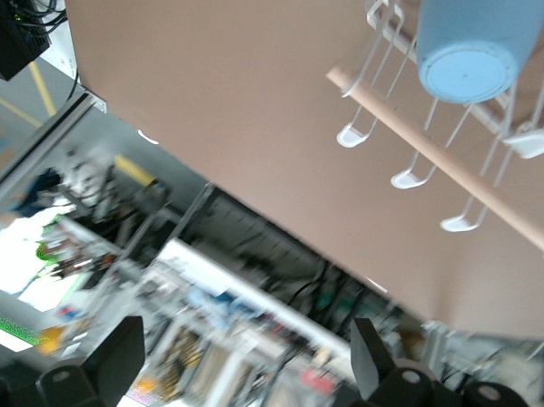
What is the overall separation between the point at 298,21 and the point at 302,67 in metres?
0.066

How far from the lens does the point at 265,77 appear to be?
0.521 metres

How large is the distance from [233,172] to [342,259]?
37.7 centimetres

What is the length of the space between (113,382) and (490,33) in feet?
0.776

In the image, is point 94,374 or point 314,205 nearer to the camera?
point 94,374

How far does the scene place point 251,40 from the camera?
476 millimetres

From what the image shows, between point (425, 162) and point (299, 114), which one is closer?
point (425, 162)

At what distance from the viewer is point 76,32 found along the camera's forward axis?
25.34 inches

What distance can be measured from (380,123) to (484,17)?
31.1 cm

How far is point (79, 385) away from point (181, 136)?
0.737 metres

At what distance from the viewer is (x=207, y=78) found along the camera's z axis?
1.915ft

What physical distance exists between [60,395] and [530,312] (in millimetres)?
880

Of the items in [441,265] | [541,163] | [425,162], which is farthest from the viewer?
[441,265]

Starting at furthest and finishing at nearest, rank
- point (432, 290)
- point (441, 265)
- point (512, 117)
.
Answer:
point (432, 290) > point (441, 265) > point (512, 117)

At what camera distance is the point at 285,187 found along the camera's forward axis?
767 mm

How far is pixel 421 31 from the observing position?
0.216 meters

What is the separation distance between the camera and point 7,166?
0.709m

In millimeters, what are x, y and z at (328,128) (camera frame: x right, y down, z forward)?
(88, -118, 551)

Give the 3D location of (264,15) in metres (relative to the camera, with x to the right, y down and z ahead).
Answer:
(-0.009, -0.232, 0.434)

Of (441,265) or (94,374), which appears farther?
(441,265)

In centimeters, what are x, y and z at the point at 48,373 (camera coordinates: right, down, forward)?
(-6.7, 5.1, 10.4)

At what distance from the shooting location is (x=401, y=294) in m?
0.954

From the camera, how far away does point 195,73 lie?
1.931 feet
